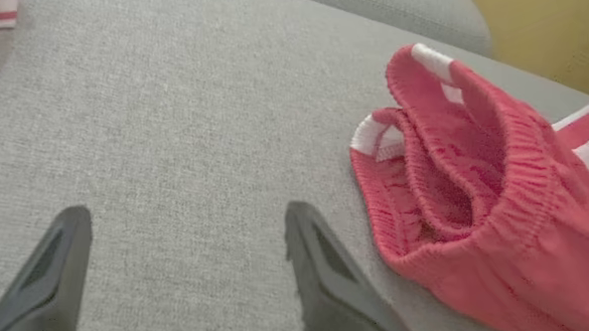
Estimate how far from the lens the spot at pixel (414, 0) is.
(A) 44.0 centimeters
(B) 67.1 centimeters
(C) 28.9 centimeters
(B) 67.1 centimeters

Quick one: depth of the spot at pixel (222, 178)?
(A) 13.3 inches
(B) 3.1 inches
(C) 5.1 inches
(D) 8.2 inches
(D) 8.2 inches

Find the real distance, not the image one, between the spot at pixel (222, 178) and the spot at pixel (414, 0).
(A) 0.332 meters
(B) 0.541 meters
(B) 0.541 meters

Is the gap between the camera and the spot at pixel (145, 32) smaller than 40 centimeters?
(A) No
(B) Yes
(B) Yes

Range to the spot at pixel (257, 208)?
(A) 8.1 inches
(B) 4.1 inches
(A) 8.1 inches

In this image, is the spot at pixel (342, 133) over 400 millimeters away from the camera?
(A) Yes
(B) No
(B) No

